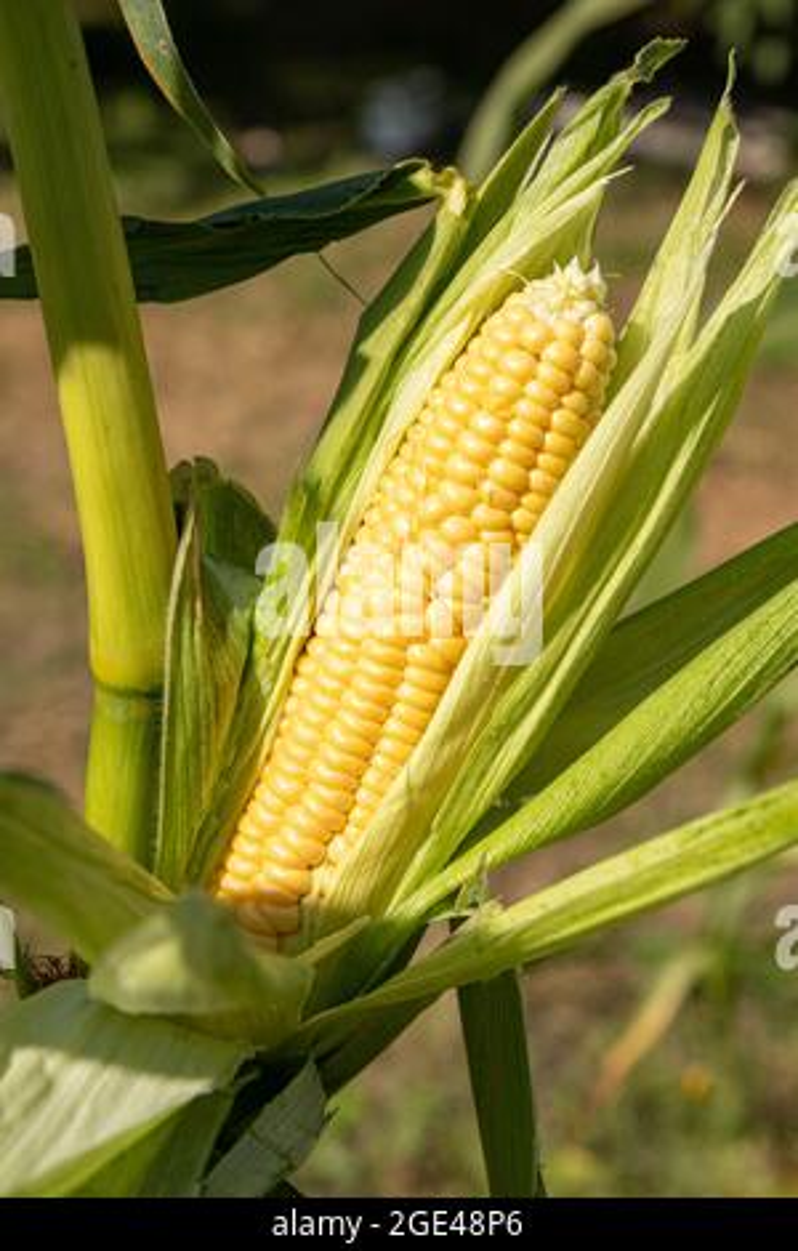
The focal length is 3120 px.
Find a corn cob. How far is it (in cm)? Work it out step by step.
Location: (450, 544)
Endpoints: (243, 922), (583, 272)
Size in pixels = √((583 - 243)² + (922 - 272)²) = 734 px
Actual size ≈ 17.5 cm
Depth = focal length · actual size / size in pixels = 3120 · 17.5 / 734 = 74.4 cm
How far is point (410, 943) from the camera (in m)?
0.749
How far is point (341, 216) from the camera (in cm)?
77.2
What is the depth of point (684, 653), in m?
0.777
